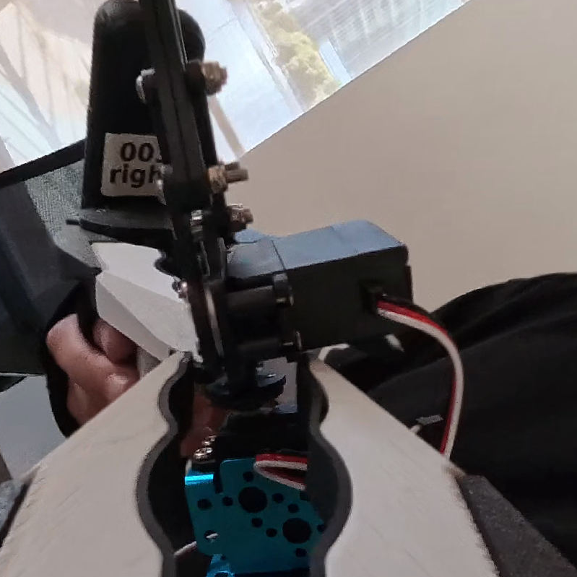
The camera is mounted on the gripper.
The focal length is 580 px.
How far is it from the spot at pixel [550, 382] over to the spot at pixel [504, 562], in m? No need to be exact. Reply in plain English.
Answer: It comes to 0.3 m.
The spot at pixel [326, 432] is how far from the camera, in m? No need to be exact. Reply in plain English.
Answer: It's roughly 0.1 m from the lens.
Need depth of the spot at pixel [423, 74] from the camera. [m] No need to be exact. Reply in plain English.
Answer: Maybe 1.6 m.
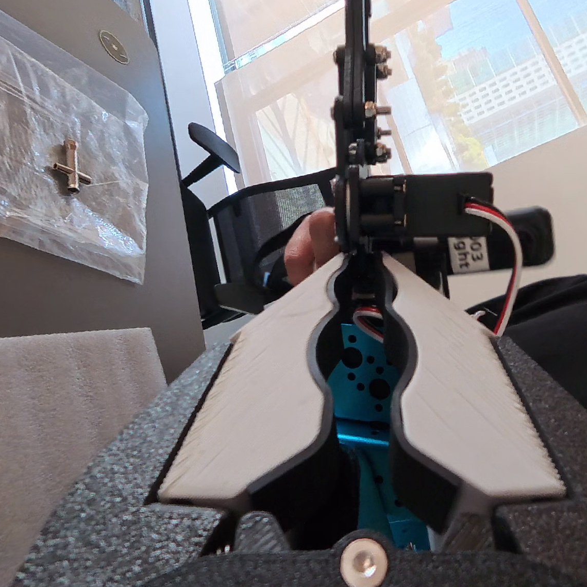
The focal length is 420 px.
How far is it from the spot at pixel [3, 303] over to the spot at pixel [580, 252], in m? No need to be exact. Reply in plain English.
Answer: It comes to 1.5 m.
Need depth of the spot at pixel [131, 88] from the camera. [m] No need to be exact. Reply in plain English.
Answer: Maybe 0.5 m.
